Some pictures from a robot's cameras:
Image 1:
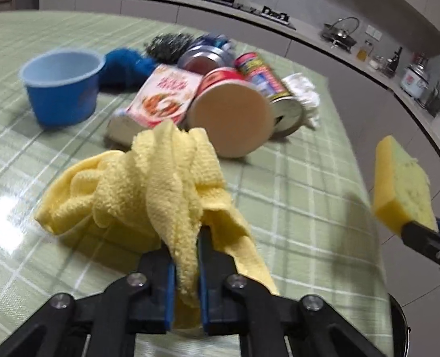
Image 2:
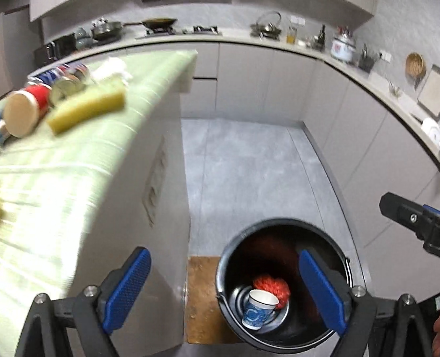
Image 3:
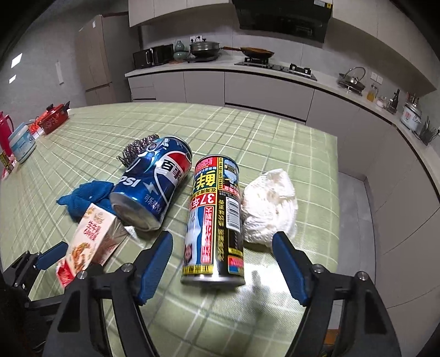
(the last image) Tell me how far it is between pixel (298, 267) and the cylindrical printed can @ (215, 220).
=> Straight line: 3.0 in.
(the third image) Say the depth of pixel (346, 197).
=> Roughly 49.1 in.
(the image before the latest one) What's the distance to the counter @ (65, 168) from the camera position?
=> 5.9 in.
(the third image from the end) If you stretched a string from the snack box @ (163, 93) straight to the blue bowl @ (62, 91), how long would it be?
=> 3.6 in or so.
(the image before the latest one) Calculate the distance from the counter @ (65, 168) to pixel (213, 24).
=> I'd say 82.9 in.
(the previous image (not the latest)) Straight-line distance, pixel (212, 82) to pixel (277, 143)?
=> I get 30.0 in.
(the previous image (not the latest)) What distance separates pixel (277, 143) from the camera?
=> 65.3 in, roughly.
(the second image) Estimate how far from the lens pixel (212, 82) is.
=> The depth is 61.6 in.
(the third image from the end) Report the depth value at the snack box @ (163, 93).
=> Close to 8.3 in.
